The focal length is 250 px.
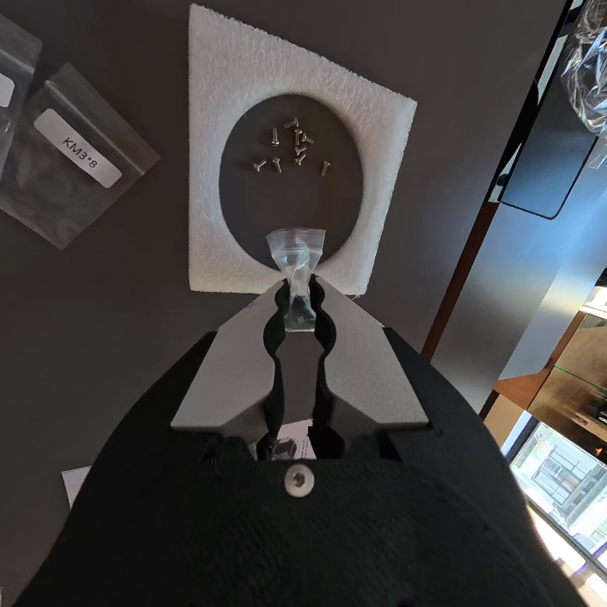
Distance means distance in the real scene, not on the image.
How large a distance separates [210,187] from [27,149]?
0.070 m

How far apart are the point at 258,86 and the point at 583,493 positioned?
3.972 meters

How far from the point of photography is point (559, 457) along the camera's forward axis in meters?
2.557

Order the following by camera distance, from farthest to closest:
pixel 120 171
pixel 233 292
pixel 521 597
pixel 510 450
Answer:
pixel 510 450
pixel 233 292
pixel 120 171
pixel 521 597

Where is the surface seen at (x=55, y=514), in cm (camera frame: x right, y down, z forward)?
(-16.9, 14.4, 17.4)

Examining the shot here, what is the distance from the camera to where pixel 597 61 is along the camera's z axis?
0.188 m

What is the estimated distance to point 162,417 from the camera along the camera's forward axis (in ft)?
0.217

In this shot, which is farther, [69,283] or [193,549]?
[69,283]

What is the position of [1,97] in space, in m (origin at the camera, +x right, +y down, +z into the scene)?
(-0.112, -0.076, 0.094)

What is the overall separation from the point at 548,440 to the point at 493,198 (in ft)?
12.193

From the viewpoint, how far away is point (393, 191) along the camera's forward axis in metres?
0.175

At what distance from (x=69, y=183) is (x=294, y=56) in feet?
0.377

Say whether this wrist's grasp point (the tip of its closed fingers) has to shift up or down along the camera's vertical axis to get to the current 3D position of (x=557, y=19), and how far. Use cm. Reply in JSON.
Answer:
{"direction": "up", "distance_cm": 17.7}

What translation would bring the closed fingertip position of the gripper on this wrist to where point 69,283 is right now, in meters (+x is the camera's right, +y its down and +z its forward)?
(-0.115, 0.003, -0.027)

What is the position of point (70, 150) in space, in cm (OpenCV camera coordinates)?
(-9.8, -6.5, 10.7)

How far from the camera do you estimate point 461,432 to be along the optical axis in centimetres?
6.2

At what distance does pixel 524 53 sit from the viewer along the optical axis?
6.74 inches

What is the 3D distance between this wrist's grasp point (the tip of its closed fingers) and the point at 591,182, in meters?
0.326

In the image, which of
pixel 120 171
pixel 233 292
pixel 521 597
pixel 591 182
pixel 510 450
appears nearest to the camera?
pixel 521 597

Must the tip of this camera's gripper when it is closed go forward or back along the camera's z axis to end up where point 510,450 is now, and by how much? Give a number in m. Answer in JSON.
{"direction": "forward", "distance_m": 2.712}

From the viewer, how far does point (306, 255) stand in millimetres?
134

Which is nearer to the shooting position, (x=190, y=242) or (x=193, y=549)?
(x=193, y=549)

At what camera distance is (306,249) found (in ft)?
0.438

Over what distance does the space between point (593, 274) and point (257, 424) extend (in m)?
1.785

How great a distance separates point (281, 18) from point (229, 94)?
46mm

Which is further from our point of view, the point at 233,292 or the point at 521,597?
the point at 233,292

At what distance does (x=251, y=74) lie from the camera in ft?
0.368
